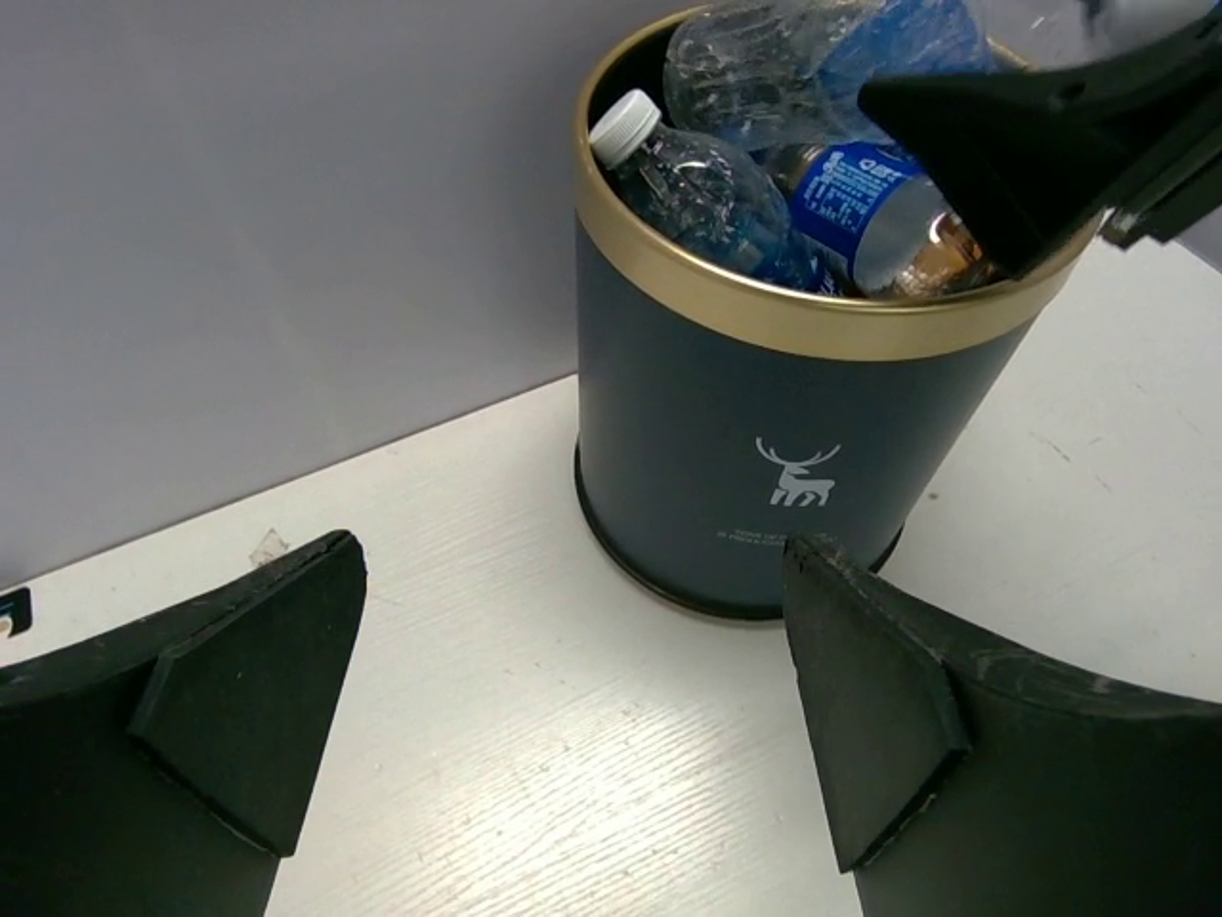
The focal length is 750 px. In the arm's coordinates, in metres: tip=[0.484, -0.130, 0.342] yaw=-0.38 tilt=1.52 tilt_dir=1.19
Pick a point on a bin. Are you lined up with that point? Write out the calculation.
Bin: at (802, 440)
Where the gripper would land if lowered straight down: (587, 845)
Gap right in the image ≈ 0.093 m
Gap up in the image ≈ 0.125 m
Image right, in the arm's axes = (cos(yaw), sin(yaw)) = (cos(-0.38), sin(-0.38)) = (0.929, -0.371)
Image up, in the arm's axes = (-sin(yaw), cos(yaw)) = (0.371, 0.929)
Move = gap right × image right + gap up × image up = 0.093 × (0.929, -0.371) + 0.125 × (0.371, 0.929) = (0.133, 0.082) m
New position = tip + move = (0.484, -0.130) + (0.133, 0.082) = (0.617, -0.048) m
Length of the move = √(0.133² + 0.082²) = 0.156 m
Lined up (within 0.02 m)? 0.156 ≥ 0.02, so no
